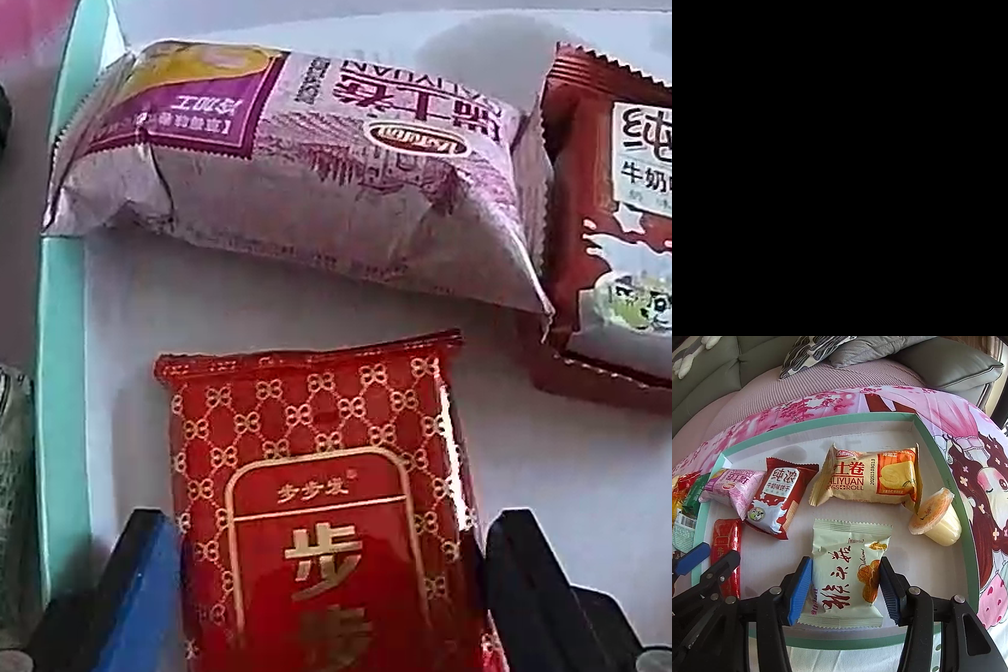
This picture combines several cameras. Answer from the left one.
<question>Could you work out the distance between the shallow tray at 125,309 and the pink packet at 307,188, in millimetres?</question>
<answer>51 mm or so.</answer>
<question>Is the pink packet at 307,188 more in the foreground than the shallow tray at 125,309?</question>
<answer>yes</answer>
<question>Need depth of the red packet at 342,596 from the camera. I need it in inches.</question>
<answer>4.6 in or so.</answer>
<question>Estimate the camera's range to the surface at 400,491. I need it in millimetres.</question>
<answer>It's roughly 123 mm from the lens.</answer>
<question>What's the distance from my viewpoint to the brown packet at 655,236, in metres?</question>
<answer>Looks like 0.132 m.</answer>
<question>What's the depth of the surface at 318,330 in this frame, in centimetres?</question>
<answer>Approximately 15.0 cm.</answer>
